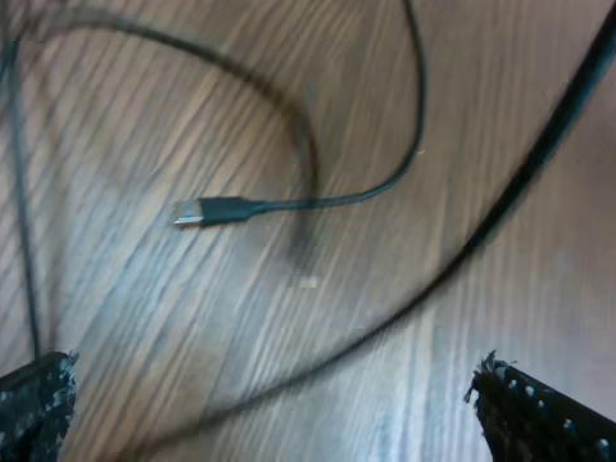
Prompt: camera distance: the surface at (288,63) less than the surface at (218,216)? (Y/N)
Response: N

